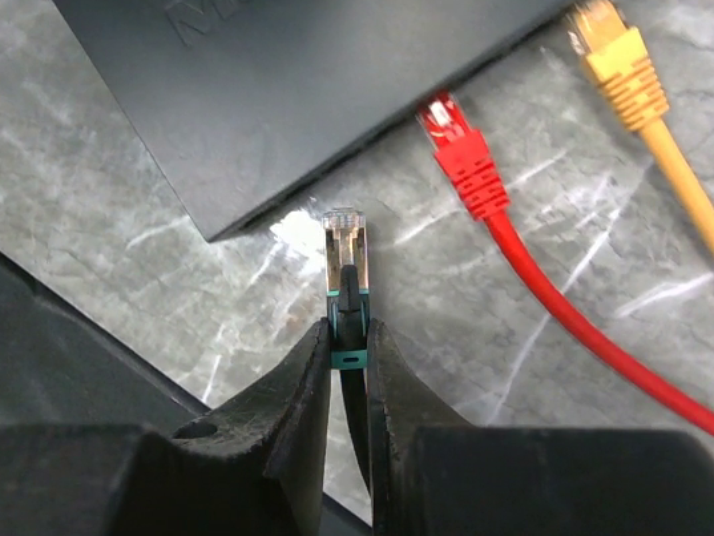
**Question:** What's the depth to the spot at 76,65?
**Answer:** About 16.7 centimetres

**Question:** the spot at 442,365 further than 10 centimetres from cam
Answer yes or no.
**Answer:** Yes

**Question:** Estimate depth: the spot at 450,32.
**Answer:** About 12.4 centimetres

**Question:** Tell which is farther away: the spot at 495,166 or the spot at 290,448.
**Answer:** The spot at 495,166

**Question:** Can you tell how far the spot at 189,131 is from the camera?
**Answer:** About 13.7 centimetres

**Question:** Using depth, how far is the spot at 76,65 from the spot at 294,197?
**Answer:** About 8.2 centimetres

